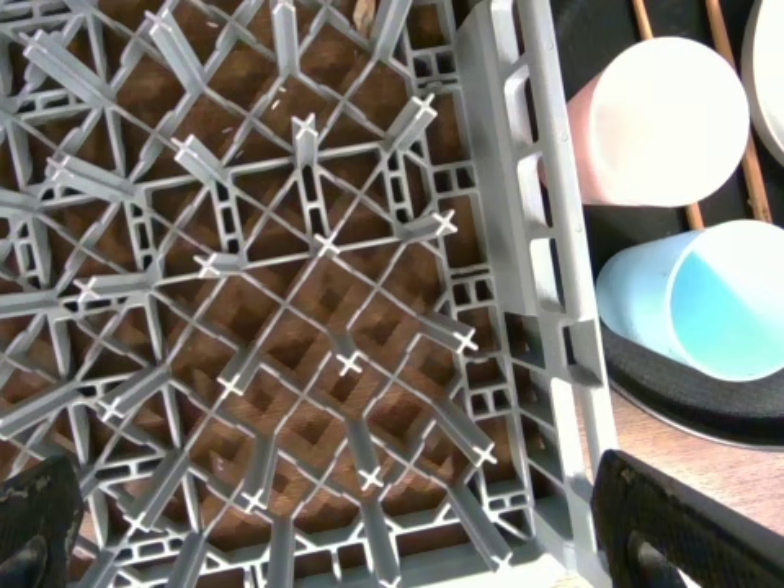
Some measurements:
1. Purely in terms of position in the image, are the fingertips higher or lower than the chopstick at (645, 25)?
lower
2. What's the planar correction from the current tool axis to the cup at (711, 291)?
right by 0.208 m, down by 0.056 m
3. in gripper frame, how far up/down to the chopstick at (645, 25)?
up by 0.079 m
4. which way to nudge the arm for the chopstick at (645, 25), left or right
right
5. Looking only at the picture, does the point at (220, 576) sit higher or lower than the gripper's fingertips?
lower
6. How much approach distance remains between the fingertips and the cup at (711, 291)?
0.196 m
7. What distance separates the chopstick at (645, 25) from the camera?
0.322 m
